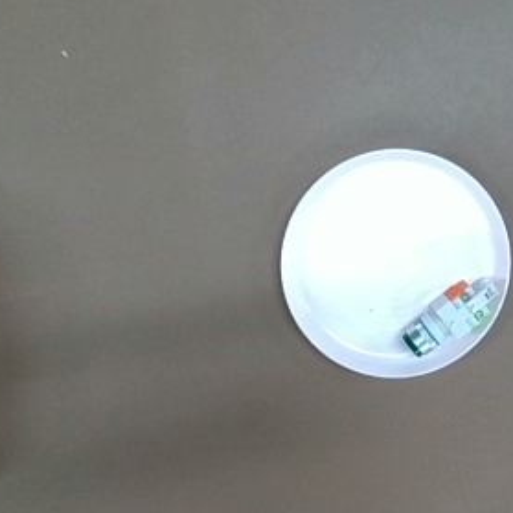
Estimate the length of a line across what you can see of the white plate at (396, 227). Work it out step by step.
Physical size ≈ 18.5 cm
Opposite edges: (396, 149), (396, 377)
Size in pixels = 377 - 149 = 228 px
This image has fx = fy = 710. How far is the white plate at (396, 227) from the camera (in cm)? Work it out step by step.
Depth = focal length * physical size / size in pixels = 710 * 18.5 / 228 = 57.6 cm
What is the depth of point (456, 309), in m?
0.56
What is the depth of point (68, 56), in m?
0.56
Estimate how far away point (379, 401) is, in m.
0.61
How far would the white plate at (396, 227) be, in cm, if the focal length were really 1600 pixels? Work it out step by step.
Depth = focal length * physical size / size in pixels = 1600 * 18.5 / 228 = 129.8 cm
